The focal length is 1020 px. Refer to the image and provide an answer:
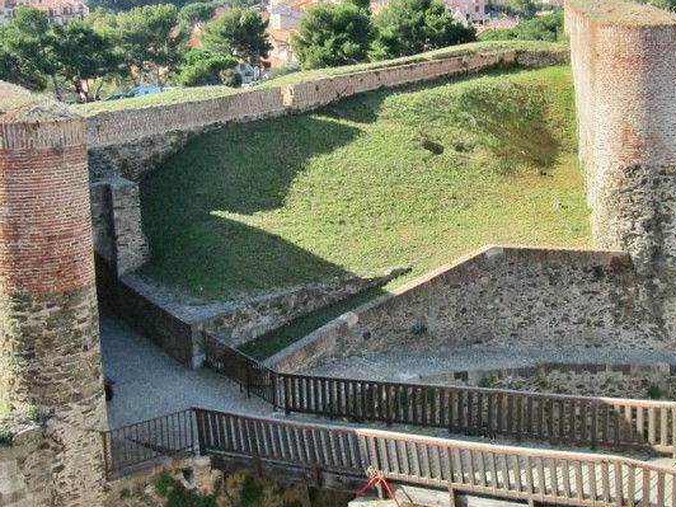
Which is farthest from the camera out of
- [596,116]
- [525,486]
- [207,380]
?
[596,116]

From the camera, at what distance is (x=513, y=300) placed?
1714cm

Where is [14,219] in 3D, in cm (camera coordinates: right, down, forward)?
(-336, -37, 1089)

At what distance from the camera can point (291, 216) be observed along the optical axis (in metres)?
19.2

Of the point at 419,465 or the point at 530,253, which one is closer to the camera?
the point at 419,465

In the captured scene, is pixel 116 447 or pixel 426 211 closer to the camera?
pixel 116 447

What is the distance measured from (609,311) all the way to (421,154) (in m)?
6.52

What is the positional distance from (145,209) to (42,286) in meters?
8.81

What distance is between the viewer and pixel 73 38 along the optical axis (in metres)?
43.0

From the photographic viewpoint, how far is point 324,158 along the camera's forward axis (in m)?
21.7

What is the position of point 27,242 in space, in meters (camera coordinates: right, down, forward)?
(-3.25, -0.13, 10.98)

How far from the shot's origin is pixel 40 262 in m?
11.1

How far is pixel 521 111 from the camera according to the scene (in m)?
24.6

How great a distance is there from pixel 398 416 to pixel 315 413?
3.76 ft

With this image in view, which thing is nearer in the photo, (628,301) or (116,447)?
(116,447)

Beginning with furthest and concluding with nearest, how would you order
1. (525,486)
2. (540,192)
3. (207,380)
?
(540,192), (207,380), (525,486)

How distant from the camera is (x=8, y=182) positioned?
10.8 metres

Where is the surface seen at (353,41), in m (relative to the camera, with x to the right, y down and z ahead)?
(0.65, -8.62, 41.18)

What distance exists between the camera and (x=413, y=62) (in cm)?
2620

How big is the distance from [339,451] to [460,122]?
13.6m

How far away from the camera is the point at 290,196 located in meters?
20.1

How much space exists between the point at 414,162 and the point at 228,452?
11.1 m

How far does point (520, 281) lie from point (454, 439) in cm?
540
